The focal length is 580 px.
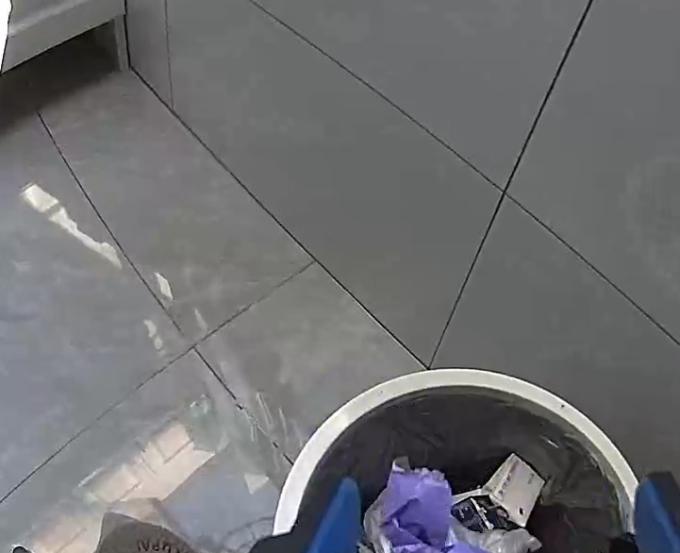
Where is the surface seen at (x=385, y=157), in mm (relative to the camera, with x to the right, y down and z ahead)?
(39, -110, 528)

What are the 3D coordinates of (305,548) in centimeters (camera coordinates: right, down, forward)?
(-0.8, 4.5, 9.0)

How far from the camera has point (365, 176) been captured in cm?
56.8

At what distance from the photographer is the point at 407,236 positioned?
562mm

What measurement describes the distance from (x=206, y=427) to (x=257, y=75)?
392mm

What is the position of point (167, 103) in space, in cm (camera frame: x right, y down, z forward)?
(-30.0, -28.6, 91.4)

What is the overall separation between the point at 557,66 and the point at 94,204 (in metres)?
0.672

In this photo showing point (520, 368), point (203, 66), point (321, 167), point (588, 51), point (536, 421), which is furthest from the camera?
point (203, 66)

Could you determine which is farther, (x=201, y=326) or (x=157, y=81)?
(x=157, y=81)

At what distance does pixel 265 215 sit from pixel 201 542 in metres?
0.431

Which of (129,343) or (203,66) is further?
(203,66)

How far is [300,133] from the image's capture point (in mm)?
624

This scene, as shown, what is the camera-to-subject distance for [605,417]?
46.6 centimetres

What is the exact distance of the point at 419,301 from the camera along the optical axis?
1.996ft

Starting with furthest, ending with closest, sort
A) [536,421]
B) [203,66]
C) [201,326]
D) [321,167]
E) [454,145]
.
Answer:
[203,66]
[201,326]
[321,167]
[454,145]
[536,421]

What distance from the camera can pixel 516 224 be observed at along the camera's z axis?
1.434 ft

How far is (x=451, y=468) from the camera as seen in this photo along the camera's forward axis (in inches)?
17.32

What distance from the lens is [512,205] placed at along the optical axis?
1.407 feet

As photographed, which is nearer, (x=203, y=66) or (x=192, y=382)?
(x=192, y=382)

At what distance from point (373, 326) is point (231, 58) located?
1.223 feet

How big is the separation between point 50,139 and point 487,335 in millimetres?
766

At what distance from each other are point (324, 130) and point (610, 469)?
0.419 m

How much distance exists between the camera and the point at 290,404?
25.16 inches
